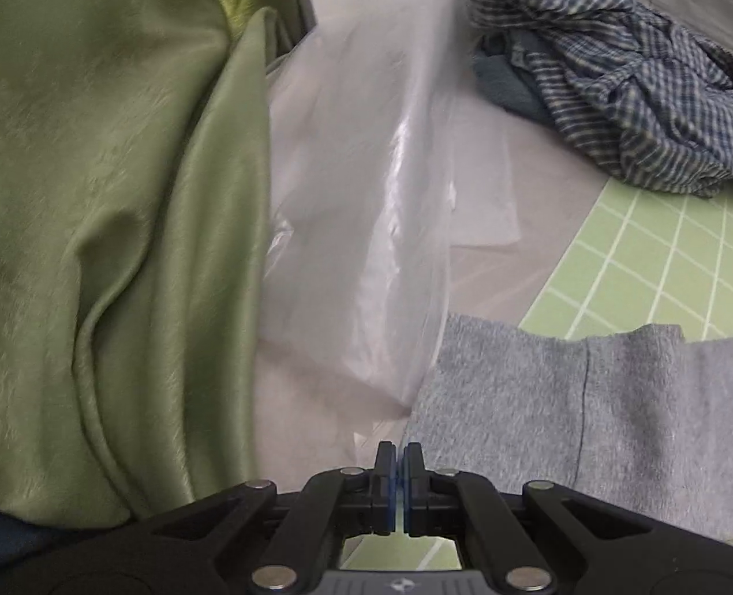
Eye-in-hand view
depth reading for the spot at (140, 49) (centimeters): 25.8
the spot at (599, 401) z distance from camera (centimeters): 18.1
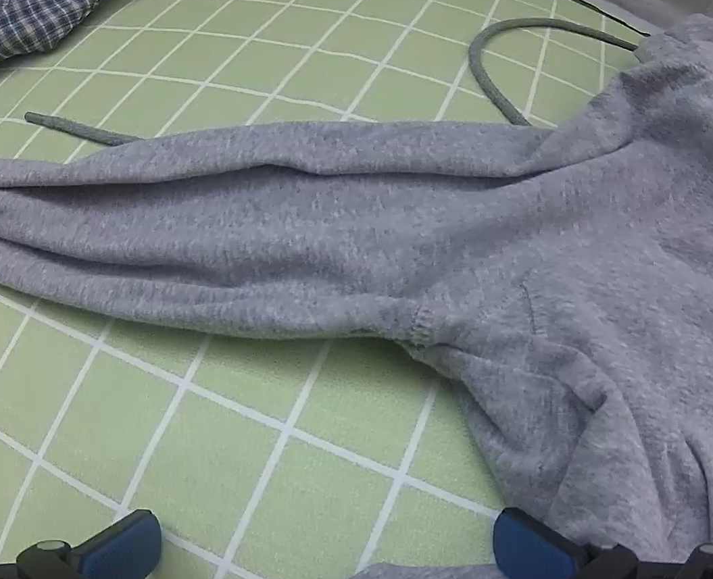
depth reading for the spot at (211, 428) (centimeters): 15.1
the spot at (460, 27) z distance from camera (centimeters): 27.5
